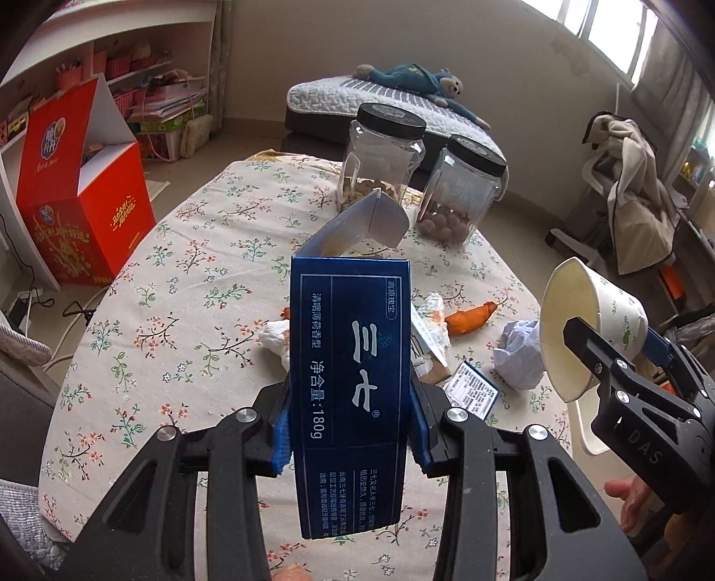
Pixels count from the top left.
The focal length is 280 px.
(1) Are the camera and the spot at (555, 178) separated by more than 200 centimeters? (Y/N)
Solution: N
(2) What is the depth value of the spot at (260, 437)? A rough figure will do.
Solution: The spot at (260, 437) sits about 7 centimeters away.
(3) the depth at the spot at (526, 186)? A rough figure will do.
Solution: Roughly 113 centimeters from the viewpoint.
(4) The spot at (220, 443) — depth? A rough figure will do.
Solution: That's 6 centimeters.
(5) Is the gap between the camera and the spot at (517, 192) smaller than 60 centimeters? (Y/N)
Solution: N
